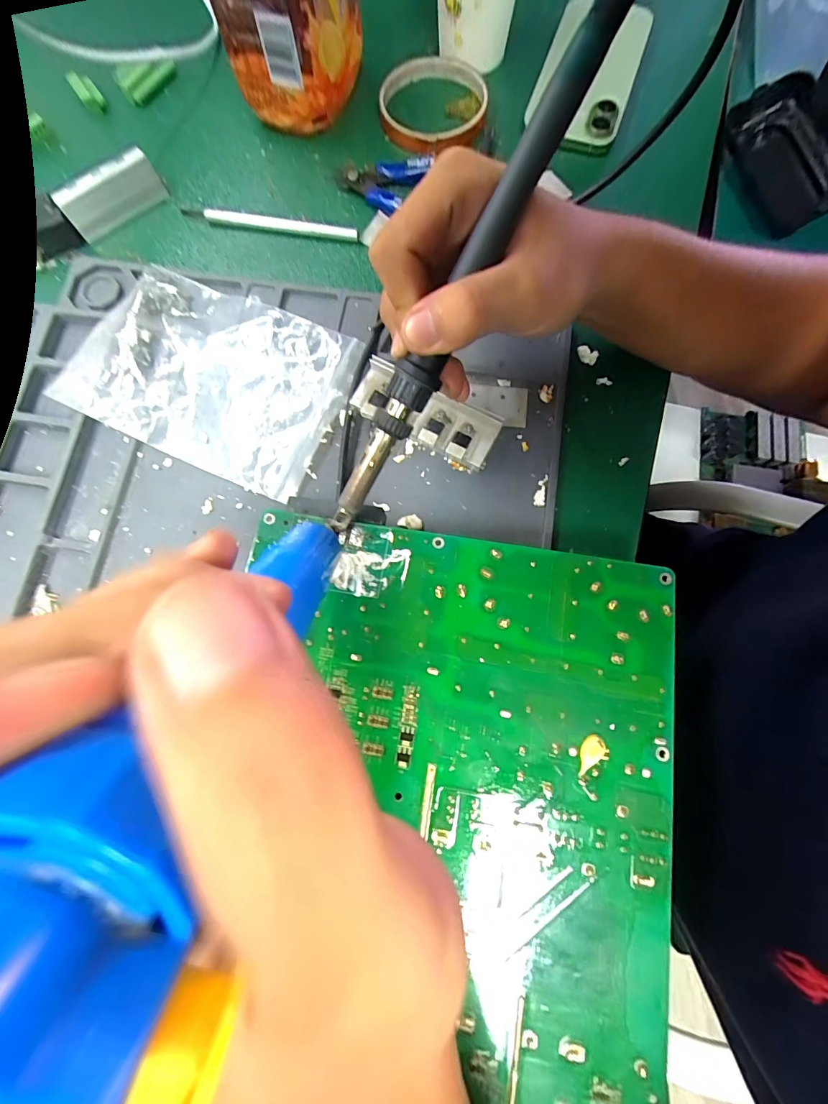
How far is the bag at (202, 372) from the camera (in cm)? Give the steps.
Opposite edges: (96, 325), (331, 431)
Physical size ~ 16.9 cm
Size in pixels = sqrt((331 - 96)**2 + (431 - 325)**2) = 258 px
Focal length ~ 410 px
Distance = focal length * physical size / size in pixels = 410 * 16.9 / 258 = 26.9 cm
